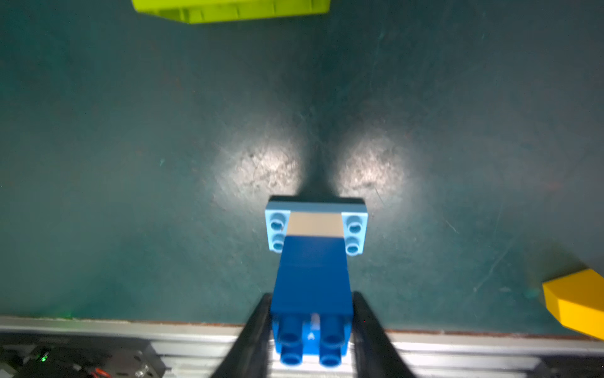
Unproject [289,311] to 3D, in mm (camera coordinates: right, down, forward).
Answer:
(-6, 43, 78)

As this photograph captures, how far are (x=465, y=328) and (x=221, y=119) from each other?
25.8cm

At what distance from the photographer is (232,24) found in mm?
97

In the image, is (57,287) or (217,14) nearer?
(217,14)

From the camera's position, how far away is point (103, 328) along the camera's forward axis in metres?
0.218

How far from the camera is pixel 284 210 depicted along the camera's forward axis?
130mm

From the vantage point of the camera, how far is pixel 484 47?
95 mm

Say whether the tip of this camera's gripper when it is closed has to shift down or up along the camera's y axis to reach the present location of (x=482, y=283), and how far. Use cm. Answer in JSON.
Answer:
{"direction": "down", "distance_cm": 2.0}

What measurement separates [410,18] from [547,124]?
0.089 m

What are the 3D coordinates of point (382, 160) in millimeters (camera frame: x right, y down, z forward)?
(44, -14, 122)

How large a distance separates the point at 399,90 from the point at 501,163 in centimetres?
7.3

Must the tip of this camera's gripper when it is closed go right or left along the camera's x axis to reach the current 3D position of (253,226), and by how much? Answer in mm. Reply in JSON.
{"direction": "left", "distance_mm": 38}

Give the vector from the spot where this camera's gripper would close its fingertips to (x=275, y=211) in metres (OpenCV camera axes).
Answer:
(-0.020, -0.036, 0.035)

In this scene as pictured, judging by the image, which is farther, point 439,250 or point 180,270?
point 180,270

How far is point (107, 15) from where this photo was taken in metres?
0.098

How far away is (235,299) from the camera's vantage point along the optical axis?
0.625 ft

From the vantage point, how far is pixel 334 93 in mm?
108

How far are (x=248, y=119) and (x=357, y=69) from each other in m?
0.061

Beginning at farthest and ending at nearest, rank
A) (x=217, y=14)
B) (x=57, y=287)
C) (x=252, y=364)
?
(x=57, y=287) > (x=217, y=14) > (x=252, y=364)

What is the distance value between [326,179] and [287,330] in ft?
0.255

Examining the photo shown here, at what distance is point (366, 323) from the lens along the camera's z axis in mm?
76

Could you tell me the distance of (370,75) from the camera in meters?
0.103

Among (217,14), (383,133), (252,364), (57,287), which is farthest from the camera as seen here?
(57,287)

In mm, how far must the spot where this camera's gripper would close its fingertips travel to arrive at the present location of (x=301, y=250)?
23

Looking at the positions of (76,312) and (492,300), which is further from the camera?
(76,312)

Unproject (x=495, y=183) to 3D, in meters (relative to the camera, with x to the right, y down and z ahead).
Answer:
(0.112, -0.001, 0.126)
